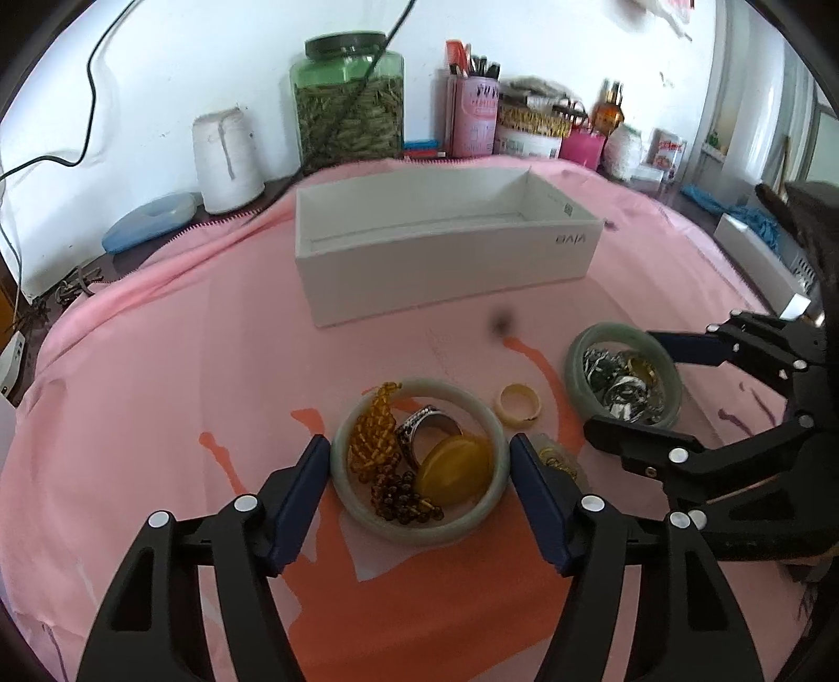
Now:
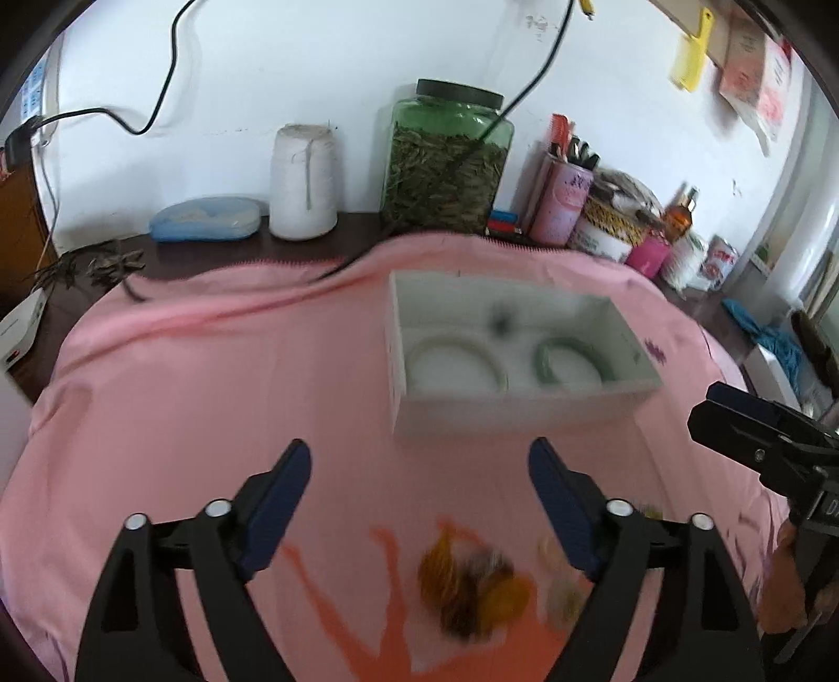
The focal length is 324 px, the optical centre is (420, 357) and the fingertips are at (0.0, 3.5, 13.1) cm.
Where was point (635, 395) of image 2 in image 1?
[574, 240]
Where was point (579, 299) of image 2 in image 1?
[499, 176]
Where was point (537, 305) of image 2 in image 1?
[455, 188]
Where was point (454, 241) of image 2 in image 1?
[367, 165]
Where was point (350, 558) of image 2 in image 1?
[275, 447]
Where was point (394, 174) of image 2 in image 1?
[303, 129]
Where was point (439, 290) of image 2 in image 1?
[345, 195]
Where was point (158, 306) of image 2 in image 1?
[112, 288]
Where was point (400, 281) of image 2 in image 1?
[304, 193]
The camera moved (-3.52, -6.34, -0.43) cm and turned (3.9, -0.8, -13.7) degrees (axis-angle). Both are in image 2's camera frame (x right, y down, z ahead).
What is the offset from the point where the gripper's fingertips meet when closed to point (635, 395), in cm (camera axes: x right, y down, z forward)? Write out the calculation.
Same point in image 1: (574, 240)
Lens distortion: too large to triangulate
Depth ≈ 18.0 cm
Right of the camera ≈ 14.3 cm
Down from the camera ≈ 2.6 cm
From the fingertips = (right, down, depth) - fingertips = (14.3, 2.6, 18.0) - (0.0, 3.5, 13.1) = (14.3, -0.9, 4.9) cm
Would closing now pinch that exact spot? no
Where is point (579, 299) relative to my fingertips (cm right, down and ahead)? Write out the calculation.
Same point in image 1: (499, 176)
Lens distortion: too large to triangulate
Depth ≈ 23.4 cm
Right of the camera ≈ 12.8 cm
Down from the camera ≈ -4.6 cm
From the fingertips = (right, down, depth) - fingertips = (12.8, -4.6, 23.4) - (0.0, 3.5, 13.1) = (12.8, -8.1, 10.3) cm
Would closing now pinch that exact spot? no
